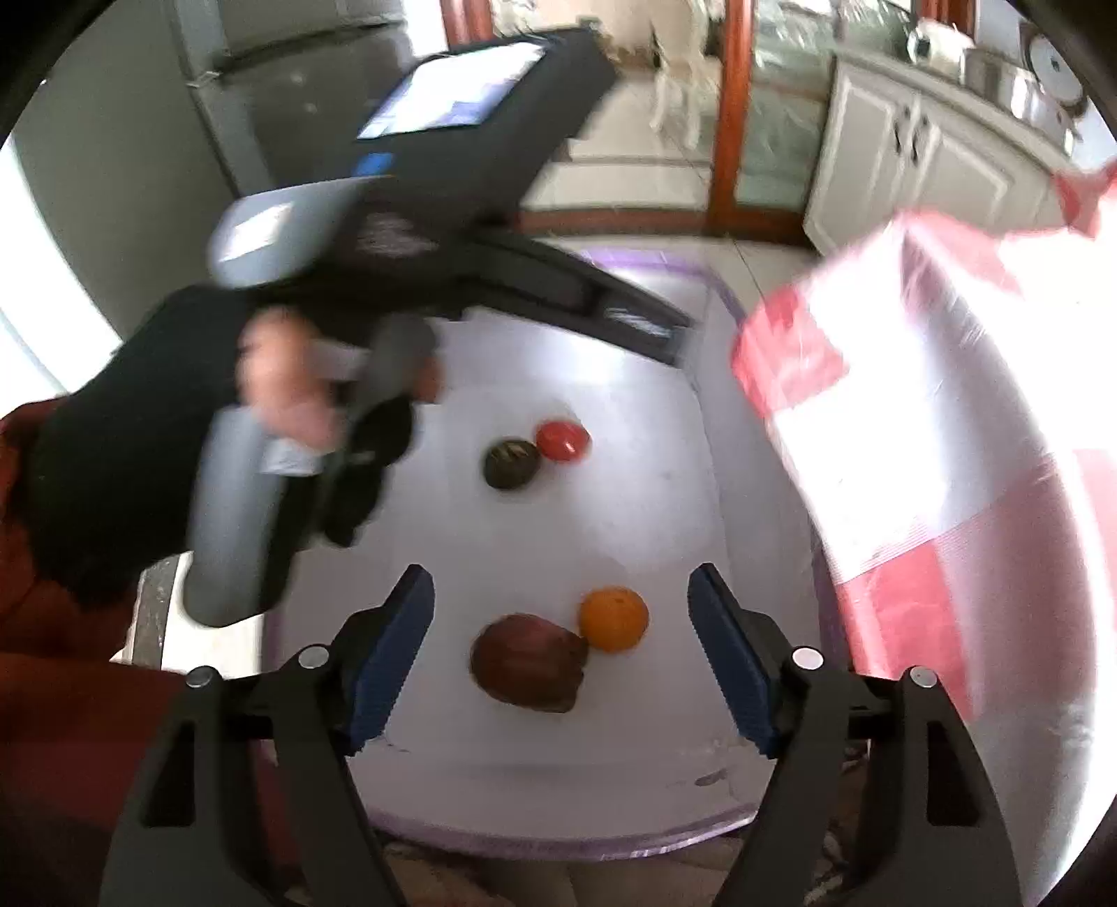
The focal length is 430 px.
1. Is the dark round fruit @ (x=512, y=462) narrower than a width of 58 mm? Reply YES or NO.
YES
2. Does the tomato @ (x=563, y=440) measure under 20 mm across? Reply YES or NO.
NO
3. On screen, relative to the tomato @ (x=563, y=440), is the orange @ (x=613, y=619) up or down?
down
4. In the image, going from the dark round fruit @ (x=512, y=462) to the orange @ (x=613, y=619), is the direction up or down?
down
